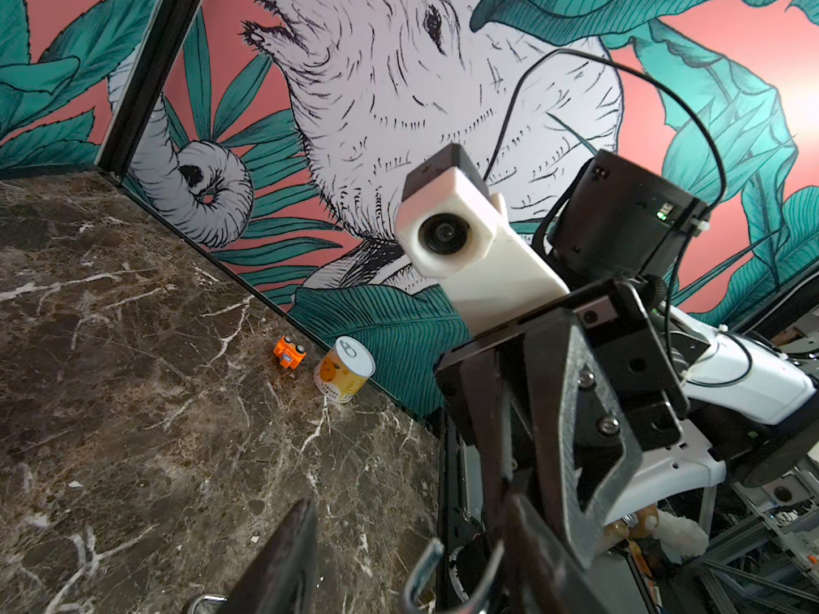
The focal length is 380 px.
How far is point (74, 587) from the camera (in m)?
0.270
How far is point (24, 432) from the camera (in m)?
0.313
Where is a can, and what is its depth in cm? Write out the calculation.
Position in the image: (347, 367)
Opposite edges: (323, 393), (364, 346)
Apparent size = √((364 − 323)² + (393 − 346)²) = 62 px
Real size ≈ 9.2 cm
Distance from the camera = focal length × real size / apparent size = 380 × 9.2 / 62 = 56.4 cm
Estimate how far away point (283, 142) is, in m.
0.633
